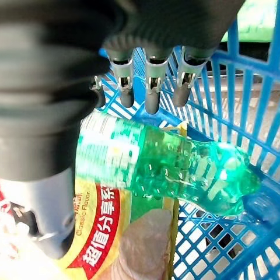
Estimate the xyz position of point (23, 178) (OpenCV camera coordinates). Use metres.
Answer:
(-0.035, 0.012, 0.053)

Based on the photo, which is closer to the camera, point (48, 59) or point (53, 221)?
point (48, 59)

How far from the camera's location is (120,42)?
71 millimetres

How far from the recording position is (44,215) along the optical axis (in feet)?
0.20

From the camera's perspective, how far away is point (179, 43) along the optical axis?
0.08 m

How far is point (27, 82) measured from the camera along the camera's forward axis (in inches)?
1.56

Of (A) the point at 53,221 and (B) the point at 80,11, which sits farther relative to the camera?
(A) the point at 53,221

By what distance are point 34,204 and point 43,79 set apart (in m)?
0.04

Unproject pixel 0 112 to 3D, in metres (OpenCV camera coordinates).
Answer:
(-0.034, -0.007, 0.043)

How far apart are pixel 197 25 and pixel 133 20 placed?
0.93 inches

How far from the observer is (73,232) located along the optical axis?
7.2 centimetres

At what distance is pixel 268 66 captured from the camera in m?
0.09

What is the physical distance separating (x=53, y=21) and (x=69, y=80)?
0.01 metres

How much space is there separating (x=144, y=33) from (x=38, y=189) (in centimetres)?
6.2

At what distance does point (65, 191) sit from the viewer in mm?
61

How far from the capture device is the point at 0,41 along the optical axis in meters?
0.04

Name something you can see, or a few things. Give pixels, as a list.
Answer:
- snack bag (103, 234)
- bottle (168, 163)

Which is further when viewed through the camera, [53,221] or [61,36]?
[53,221]
